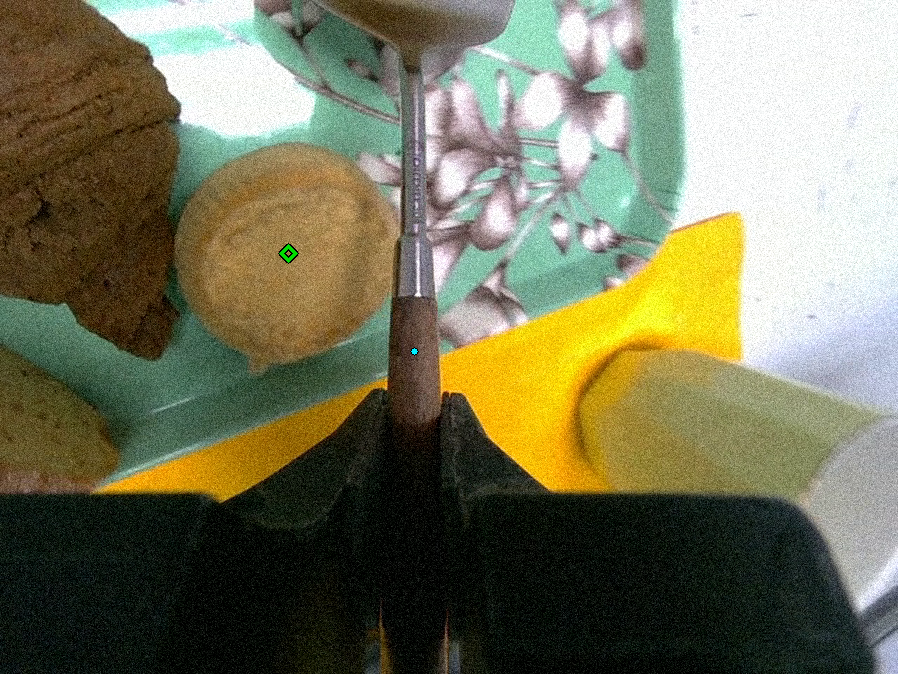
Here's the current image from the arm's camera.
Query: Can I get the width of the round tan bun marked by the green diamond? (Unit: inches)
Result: Approximately 2.5 inches.
